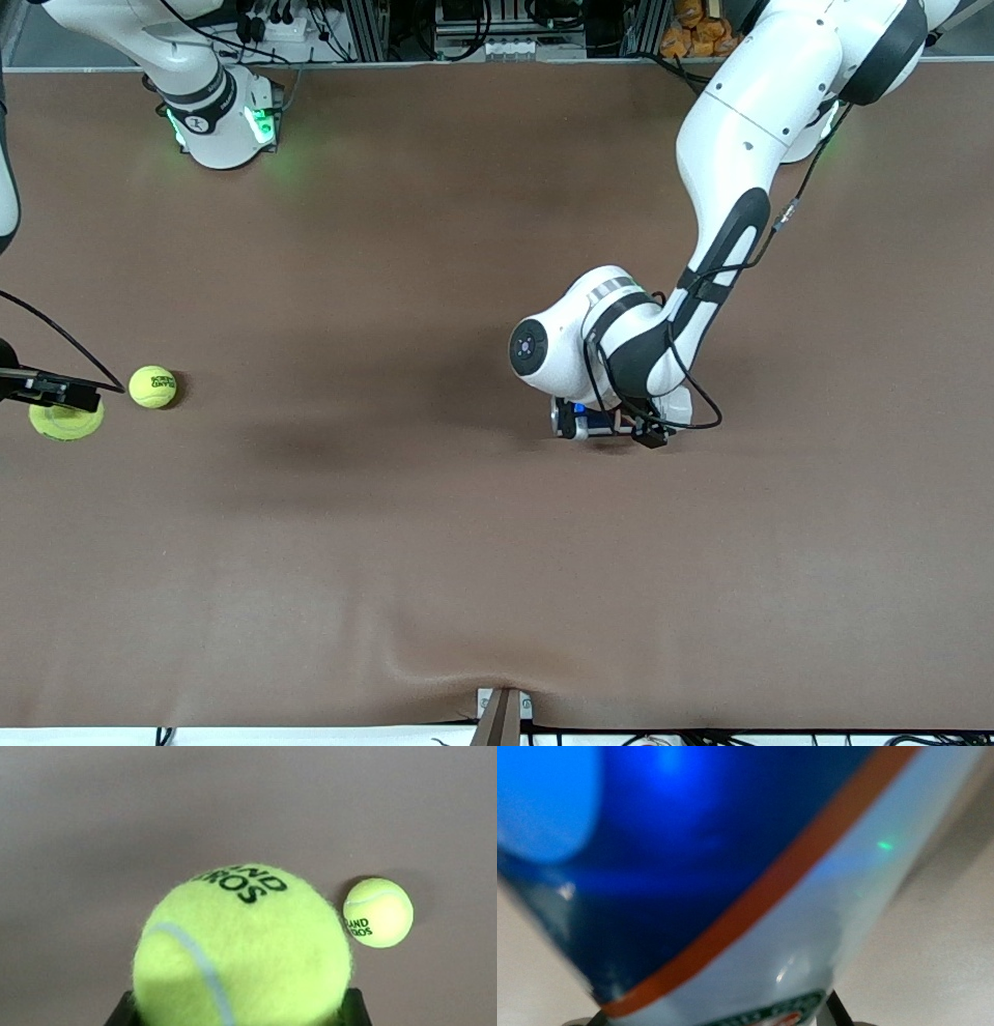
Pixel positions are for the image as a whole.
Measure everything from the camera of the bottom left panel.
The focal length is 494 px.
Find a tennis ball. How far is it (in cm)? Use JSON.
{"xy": [243, 979], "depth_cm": 12.9}
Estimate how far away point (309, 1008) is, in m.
0.134
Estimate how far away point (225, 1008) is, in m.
0.128
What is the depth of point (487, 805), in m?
0.493
